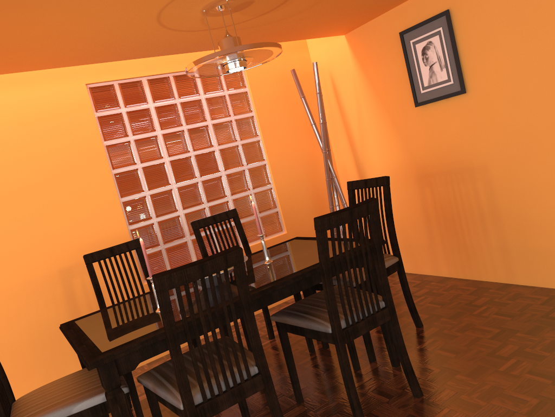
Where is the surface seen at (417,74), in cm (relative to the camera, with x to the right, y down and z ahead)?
(83, -80, 286)

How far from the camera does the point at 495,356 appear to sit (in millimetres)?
2013

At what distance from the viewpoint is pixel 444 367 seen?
6.66 feet

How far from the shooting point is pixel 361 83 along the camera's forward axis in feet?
10.8

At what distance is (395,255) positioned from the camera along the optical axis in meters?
2.43

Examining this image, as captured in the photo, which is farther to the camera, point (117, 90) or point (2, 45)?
point (117, 90)

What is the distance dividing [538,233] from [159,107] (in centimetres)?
232

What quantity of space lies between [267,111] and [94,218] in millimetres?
1406

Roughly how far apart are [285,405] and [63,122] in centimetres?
197

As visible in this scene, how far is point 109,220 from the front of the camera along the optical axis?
9.42 ft

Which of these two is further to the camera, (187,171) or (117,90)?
(187,171)

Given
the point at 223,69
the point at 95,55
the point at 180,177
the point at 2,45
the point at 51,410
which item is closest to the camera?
the point at 51,410

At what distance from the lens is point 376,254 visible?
5.91 feet

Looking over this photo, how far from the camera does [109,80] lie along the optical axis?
2898mm

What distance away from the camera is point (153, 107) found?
3.05 meters

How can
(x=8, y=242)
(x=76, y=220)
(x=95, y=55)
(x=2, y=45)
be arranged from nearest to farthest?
(x=2, y=45) < (x=95, y=55) < (x=8, y=242) < (x=76, y=220)

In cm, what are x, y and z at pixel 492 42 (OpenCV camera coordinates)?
(110, -84, 245)

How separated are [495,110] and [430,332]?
1.20m

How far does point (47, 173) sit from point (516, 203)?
258cm

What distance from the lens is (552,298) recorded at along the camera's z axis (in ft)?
7.92

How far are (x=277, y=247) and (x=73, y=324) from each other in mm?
1013

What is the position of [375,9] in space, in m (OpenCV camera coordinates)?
(0.57, -1.17, 2.82)

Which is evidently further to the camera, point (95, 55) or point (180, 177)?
point (180, 177)
